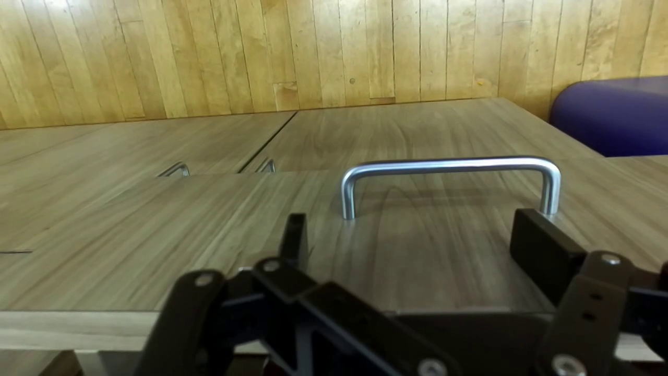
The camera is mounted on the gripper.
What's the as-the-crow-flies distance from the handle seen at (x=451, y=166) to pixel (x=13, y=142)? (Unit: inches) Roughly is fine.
37 inches
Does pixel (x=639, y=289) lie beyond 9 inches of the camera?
no
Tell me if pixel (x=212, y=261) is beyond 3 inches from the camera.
yes
